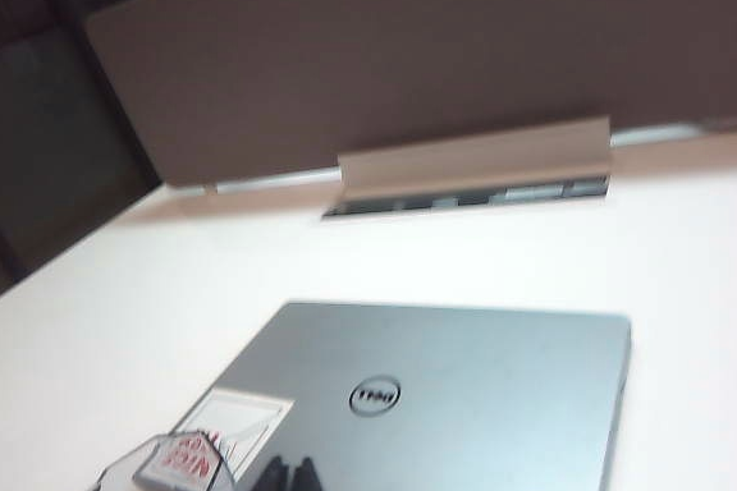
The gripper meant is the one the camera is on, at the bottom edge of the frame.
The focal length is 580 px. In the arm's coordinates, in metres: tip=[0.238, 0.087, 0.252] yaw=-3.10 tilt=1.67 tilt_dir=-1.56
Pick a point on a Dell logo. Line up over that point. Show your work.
Dell logo: pixel (375, 395)
Spot straight below the gripper: below the picture
Gap right in the picture: about -0.037 m
Gap up in the picture: about 0.280 m
Picture right, in the arm's axes = (cos(yaw), sin(yaw)) = (cos(-3.10), sin(-3.10)) = (-0.999, -0.042)
Picture up, in the arm's axes = (-sin(yaw), cos(yaw)) = (0.042, -0.999)
Move = gap right * picture right + gap up * picture up = -0.037 * (-0.999, -0.042) + 0.280 * (0.042, -0.999) = (0.049, -0.278) m
New position = tip + move = (0.238, 0.087) + (0.049, -0.278) = (0.287, -0.191) m
Length of the move = sqrt(0.049^2 + (-0.278)^2) = 0.282 m
Lined up already (within 0.02 m)? 0.282 >= 0.02, so no
